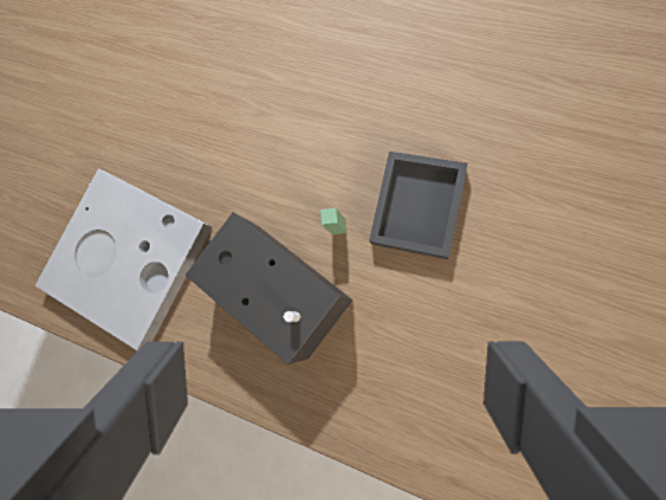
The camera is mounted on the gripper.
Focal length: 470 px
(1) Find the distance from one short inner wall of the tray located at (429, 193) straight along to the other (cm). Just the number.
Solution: 8.0
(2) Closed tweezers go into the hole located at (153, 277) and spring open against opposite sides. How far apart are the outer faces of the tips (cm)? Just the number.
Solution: 3.5
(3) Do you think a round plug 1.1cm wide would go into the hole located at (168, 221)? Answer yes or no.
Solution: Yes.
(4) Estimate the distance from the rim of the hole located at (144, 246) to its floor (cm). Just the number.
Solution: 1.2
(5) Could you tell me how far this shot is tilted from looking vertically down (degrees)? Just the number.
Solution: 15
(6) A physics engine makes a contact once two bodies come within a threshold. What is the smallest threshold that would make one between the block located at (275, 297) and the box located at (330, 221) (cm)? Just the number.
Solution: 4.1
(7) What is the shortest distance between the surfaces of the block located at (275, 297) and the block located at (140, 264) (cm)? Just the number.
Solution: 3.6
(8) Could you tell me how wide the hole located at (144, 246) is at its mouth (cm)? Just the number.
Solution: 1.4
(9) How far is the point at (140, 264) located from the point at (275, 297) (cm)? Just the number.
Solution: 18.5
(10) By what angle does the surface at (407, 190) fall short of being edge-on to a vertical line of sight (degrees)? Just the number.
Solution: 90
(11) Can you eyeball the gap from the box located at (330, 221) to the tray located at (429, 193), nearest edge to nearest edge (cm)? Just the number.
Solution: 2.8
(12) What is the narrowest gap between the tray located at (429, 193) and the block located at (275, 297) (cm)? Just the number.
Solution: 5.7
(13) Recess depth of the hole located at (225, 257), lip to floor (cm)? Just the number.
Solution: 0.5
